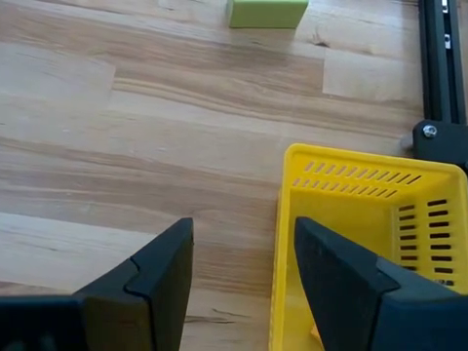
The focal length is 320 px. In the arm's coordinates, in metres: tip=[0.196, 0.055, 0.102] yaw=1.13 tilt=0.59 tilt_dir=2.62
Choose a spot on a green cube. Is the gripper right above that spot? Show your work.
Green cube: at (262, 16)
Going straight down, the gripper lands at: (223, 241)
Offset right in the image ~ 0.033 m
Offset up in the image ~ 0.183 m
Image right, in the arm's axes = (cos(yaw), sin(yaw)) = (cos(1.13), sin(1.13)) = (0.427, 0.904)
Image up, in the arm's axes = (-sin(yaw), cos(yaw)) = (-0.904, 0.427)
Move = offset right * image right + offset up * image up = 0.033 * (0.427, 0.904) + 0.183 * (-0.904, 0.427) = (-0.151, 0.108) m
Goal = tip + move = (0.196, 0.055) + (-0.151, 0.108) = (0.045, 0.163) m
Distance to move = sqrt((-0.151)**2 + 0.108**2) = 0.186 m
Lined up (within 0.02 m)? 0.186 >= 0.02, so no
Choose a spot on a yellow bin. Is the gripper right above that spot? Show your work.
Yellow bin: at (390, 200)
Going straight down, the gripper lands at: (223, 241)
Offset right in the image ~ 0.125 m
Offset up in the image ~ 0.029 m
Image right, in the arm's axes = (cos(yaw), sin(yaw)) = (cos(1.13), sin(1.13)) = (0.427, 0.904)
Image up, in the arm's axes = (-sin(yaw), cos(yaw)) = (-0.904, 0.427)
Move = offset right * image right + offset up * image up = 0.125 * (0.427, 0.904) + 0.029 * (-0.904, 0.427) = (0.027, 0.125) m
Goal = tip + move = (0.196, 0.055) + (0.027, 0.125) = (0.223, 0.180) m
Distance to move = sqrt(0.027**2 + 0.125**2) = 0.128 m
Lined up (within 0.02 m)? 0.128 >= 0.02, so no
